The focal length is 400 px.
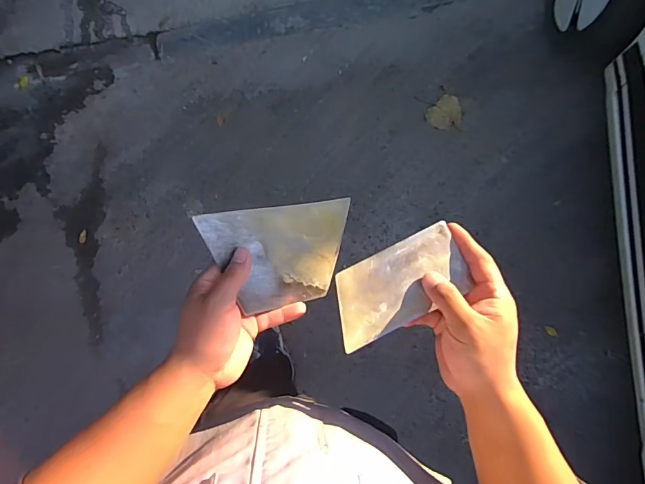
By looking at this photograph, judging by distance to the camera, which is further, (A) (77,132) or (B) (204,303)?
(A) (77,132)

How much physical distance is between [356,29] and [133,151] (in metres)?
0.98

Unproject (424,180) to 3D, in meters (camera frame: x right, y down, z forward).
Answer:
(0.376, -0.227, 1.521)

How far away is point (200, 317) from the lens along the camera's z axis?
14.18 inches

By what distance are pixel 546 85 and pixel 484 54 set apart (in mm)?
263

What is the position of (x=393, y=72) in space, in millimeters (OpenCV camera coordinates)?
(269, -645, 1559)

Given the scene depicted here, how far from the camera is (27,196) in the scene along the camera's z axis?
1405mm

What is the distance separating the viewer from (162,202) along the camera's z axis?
4.698ft

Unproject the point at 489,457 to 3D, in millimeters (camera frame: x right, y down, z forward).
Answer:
(149, 193, 372)

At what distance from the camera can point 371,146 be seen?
153.0 centimetres

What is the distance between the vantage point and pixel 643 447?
1.20 meters

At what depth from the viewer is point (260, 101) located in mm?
1519

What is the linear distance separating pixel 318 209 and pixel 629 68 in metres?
1.33

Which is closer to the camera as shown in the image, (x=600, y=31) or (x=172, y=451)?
(x=172, y=451)

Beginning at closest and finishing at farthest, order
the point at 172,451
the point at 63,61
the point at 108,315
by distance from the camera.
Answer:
1. the point at 172,451
2. the point at 108,315
3. the point at 63,61

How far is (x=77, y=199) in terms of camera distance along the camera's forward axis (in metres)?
1.42

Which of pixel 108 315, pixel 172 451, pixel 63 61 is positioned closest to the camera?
pixel 172 451

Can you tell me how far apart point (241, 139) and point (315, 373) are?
0.89 m

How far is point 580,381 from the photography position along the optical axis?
4.619 ft

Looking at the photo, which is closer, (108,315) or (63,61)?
(108,315)

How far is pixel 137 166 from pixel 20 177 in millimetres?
425

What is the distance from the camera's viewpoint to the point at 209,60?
150.2cm

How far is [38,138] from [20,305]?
2.001 feet
